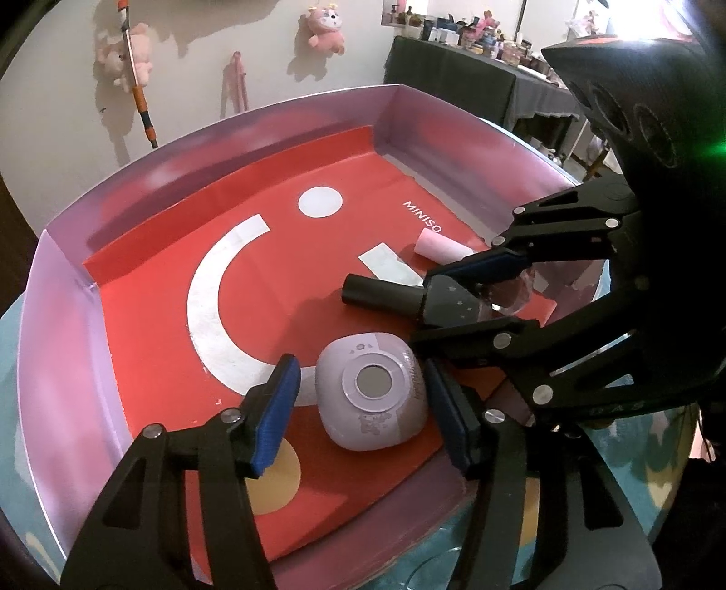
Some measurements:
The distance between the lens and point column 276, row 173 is 19.1cm.
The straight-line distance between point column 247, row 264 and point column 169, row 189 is 8.0cm.
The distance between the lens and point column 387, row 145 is 25.2cm.
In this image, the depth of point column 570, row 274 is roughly 16.5cm.
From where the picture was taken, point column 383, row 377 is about 10.5cm away.
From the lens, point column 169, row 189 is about 14.8cm away.
